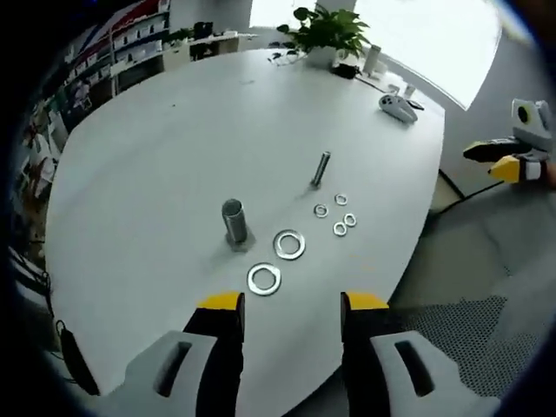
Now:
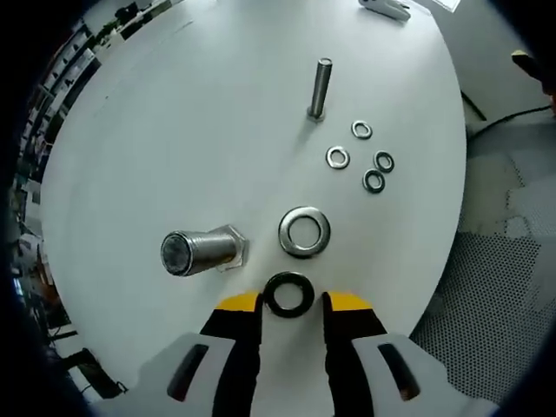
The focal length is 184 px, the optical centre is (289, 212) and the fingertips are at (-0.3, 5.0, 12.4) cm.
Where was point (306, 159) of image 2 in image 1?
[301, 206]
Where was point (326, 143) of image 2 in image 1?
[316, 201]
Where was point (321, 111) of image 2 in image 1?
[318, 183]
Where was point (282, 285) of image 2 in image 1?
[263, 271]
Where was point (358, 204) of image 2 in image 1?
[326, 239]
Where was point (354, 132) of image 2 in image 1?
[336, 200]
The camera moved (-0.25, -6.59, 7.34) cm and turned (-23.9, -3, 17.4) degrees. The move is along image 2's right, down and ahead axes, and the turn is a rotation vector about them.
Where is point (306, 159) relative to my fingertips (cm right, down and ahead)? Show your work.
Match in image 1: (301, 206)
Lens distortion: small
Without the rotation = (301, 206) rotated by (23.9, 3, -17.4) degrees = (297, 119)
Parallax in y = 119 - 159 = -40 px
Pixels from centre = 119 - 212 = -93 px
Depth = (focal length * move down - pixels from centre * move ahead) / parallax = (184 * (-6.59) - (-93) * 7.34) / (-40) = (-1212.56 - (-682.62)) / (-40) = -529.94 / (-40) = 13.2 cm
Right of the camera = (x - centre x) * depth / focal length = (306 - 289) * 13.2 / 184 = 1.2 cm
Down from the camera = (y - centre y) * depth / focal length = (159 - 212) * 13.2 / 184 = -3.8 cm
From the fingertips = (right, down, depth) - fingertips = (1.2, -3.8, 13.2) - (-0.3, 5.0, 12.4) = (1.5, -8.8, 0.8) cm
If I closed now, would that point be between the fingertips? no
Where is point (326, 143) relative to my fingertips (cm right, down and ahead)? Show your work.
Match in image 1: (316, 201)
Lens distortion: too large to triangulate
Depth by eye ≈ 13.9 cm
Right of the camera ≈ 3.0 cm
Down from the camera ≈ -5.5 cm
From the fingertips = (right, down, depth) - fingertips = (3.0, -5.5, 13.9) - (-0.3, 5.0, 12.4) = (3.3, -10.5, 1.5) cm
If I closed now, would that point be between the fingertips? no
